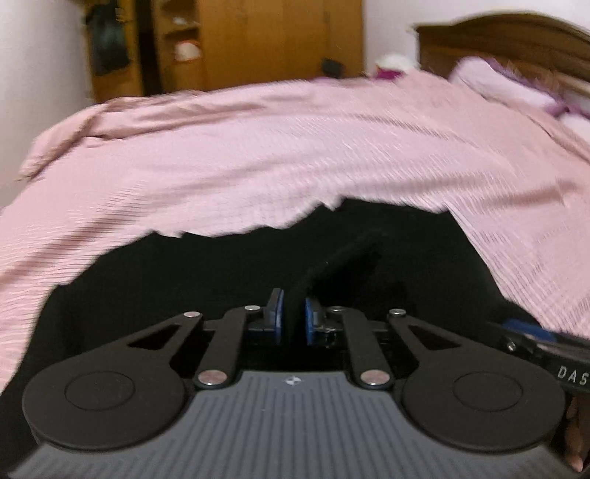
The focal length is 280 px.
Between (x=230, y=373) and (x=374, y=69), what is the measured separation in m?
2.886

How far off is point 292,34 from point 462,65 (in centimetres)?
166.6

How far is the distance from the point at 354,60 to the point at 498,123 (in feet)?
7.197

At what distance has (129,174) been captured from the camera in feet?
1.470

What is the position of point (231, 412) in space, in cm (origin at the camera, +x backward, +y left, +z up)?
(-4.9, 1.3, -3.8)

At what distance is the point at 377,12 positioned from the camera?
1.894 metres

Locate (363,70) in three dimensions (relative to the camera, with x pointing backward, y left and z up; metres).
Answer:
(-2.438, -0.722, 1.677)

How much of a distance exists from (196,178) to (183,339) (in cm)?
34.4

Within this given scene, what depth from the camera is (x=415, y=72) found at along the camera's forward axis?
1.212 meters

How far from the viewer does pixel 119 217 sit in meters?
0.317

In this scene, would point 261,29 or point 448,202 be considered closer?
point 448,202

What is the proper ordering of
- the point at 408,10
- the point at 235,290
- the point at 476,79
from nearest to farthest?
1. the point at 235,290
2. the point at 476,79
3. the point at 408,10

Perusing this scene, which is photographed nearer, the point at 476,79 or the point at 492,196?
the point at 492,196

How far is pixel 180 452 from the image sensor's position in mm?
36

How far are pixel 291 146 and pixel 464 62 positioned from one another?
4.480 feet

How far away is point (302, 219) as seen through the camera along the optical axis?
0.303 m

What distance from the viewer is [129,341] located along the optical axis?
7.1 centimetres

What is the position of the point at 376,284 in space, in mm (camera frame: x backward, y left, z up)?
(-214, -66, -42)

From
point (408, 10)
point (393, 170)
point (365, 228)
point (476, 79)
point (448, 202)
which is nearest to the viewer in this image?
point (365, 228)

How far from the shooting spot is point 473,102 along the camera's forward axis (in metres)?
0.828

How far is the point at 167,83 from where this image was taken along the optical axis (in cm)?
242.4

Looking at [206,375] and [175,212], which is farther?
[175,212]

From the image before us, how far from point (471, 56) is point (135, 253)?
68.70 inches
